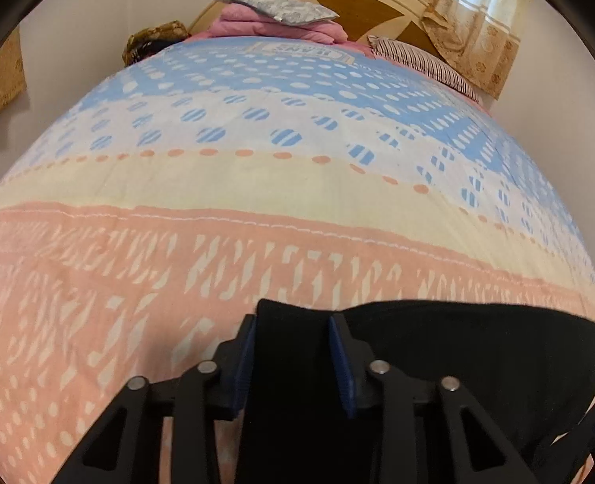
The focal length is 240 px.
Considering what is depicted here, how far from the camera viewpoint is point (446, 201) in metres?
0.208

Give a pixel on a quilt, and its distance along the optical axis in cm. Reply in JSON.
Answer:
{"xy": [260, 187], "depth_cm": 17.1}

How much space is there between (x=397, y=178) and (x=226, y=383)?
20.8 cm

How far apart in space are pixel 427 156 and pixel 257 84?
0.841 feet

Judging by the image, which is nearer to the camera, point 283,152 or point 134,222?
point 134,222

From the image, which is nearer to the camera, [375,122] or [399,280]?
[399,280]

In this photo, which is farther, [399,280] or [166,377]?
[399,280]

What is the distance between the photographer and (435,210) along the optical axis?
0.193m

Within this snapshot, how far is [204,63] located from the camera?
1.297 feet

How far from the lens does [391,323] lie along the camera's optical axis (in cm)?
13.0

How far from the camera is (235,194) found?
6.49 inches

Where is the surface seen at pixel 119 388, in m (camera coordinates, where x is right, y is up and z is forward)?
(-0.090, -0.072, 0.081)

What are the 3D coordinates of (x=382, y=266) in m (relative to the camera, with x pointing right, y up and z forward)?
(0.055, -0.015, 0.149)

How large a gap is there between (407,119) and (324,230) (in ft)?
0.967

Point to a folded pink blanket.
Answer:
(276,21)

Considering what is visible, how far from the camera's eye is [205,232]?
144mm

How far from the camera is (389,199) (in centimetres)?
18.5

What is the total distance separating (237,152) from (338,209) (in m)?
0.099

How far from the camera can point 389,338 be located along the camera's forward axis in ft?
0.406
